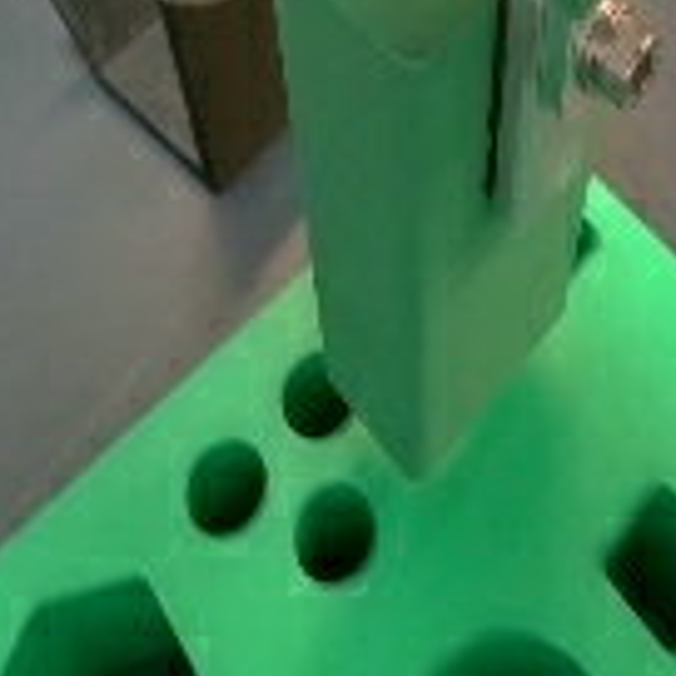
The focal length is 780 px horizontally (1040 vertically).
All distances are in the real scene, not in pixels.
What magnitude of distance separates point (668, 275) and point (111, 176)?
22.3 cm

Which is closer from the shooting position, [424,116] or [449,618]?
[424,116]

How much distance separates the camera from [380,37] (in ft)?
0.38

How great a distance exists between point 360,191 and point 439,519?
88 mm

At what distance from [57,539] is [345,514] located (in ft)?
0.25

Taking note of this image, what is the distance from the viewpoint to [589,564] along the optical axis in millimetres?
195

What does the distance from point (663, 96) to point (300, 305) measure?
0.617ft

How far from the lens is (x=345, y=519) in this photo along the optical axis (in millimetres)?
224

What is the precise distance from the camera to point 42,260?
318 mm

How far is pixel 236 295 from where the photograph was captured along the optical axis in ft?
0.99

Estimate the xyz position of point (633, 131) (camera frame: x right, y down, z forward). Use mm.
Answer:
(125, -65, 315)

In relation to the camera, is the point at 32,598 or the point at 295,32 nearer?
the point at 295,32

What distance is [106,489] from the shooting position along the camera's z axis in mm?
219

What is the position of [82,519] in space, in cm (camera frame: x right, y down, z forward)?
(-6.7, 3.6, 21.6)

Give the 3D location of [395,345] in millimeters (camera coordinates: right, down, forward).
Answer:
(12, 1, 162)

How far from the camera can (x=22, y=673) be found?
210 millimetres

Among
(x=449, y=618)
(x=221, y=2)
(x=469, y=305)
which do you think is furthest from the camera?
(x=221, y=2)

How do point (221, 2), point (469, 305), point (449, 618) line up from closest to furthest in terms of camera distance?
point (469, 305), point (449, 618), point (221, 2)

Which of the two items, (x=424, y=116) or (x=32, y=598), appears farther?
(x=32, y=598)

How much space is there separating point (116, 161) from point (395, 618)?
0.676ft

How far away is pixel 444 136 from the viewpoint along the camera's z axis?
0.411 ft

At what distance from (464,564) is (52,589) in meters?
0.10

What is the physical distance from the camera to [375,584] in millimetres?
200
